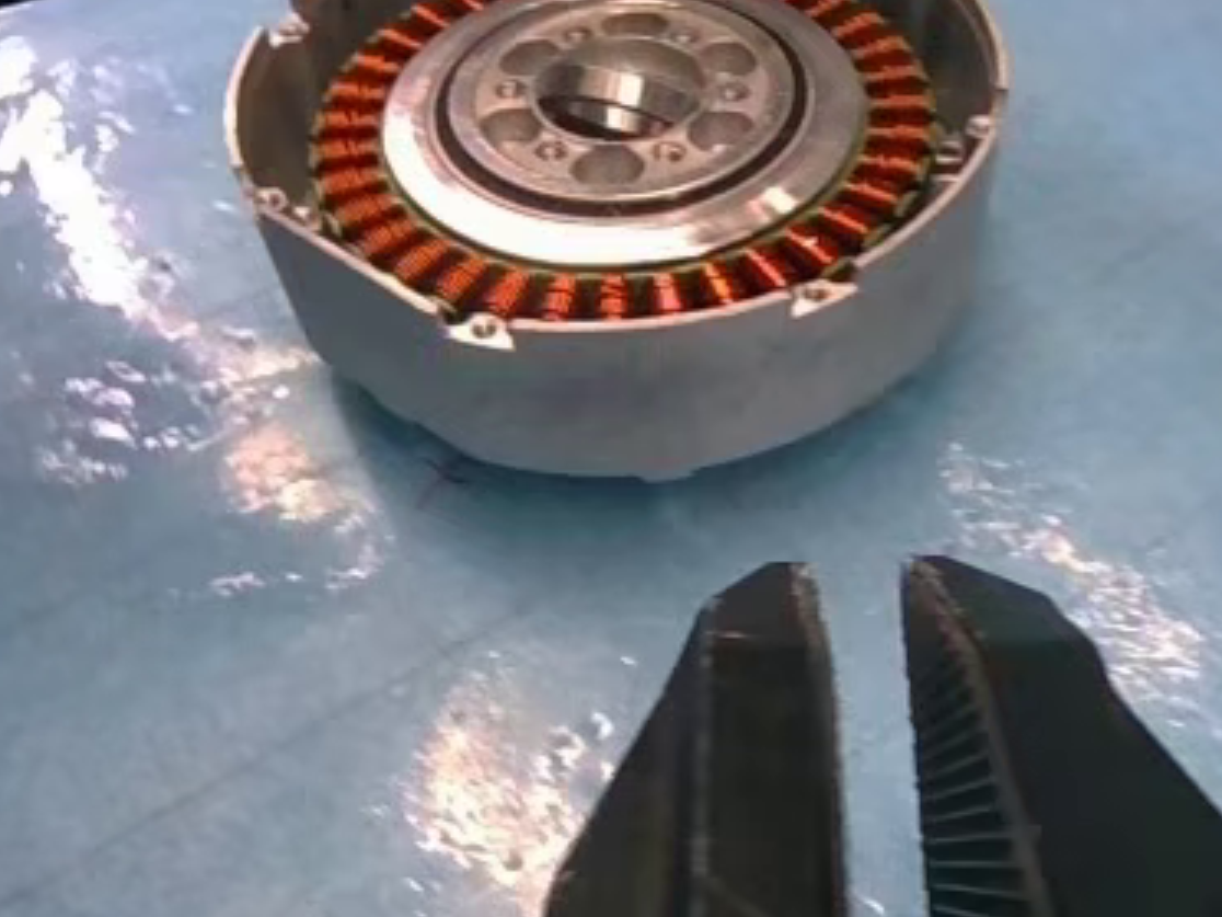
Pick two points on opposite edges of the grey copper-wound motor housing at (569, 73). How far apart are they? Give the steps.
Real size ≈ 9.7 cm
Edge pixels: (238, 73), (1006, 73)
Size in the image = 1006 − 238 = 768 px
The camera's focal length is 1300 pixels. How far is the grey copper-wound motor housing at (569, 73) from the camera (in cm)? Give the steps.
Distance from the camera = focal length × real size ÷ size in the image = 1300 × 9.7 ÷ 768 = 16.4 cm
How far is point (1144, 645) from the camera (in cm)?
15.1
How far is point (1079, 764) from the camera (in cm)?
7.3
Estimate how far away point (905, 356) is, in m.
0.156
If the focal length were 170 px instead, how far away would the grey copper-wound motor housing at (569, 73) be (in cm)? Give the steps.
Distance from the camera = focal length × real size ÷ size in the image = 170 × 9.7 ÷ 768 = 2.1 cm
